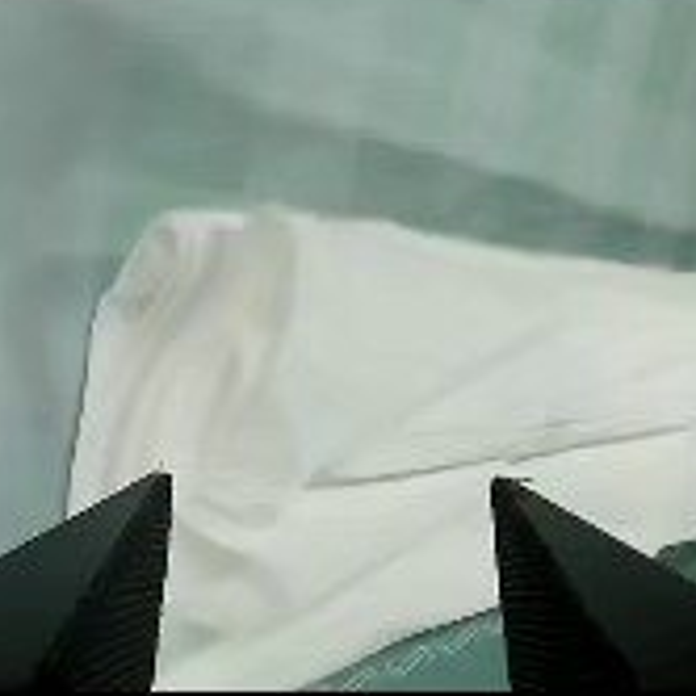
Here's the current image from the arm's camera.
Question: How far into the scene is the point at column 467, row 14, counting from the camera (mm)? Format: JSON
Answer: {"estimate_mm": 290}

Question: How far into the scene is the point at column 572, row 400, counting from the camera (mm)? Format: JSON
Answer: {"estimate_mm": 423}

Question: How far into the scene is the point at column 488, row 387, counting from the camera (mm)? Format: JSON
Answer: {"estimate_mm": 368}

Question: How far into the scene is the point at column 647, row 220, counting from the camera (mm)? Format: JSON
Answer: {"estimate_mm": 428}

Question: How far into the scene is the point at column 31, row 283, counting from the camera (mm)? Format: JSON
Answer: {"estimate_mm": 208}

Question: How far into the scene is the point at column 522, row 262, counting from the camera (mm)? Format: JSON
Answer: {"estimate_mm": 358}

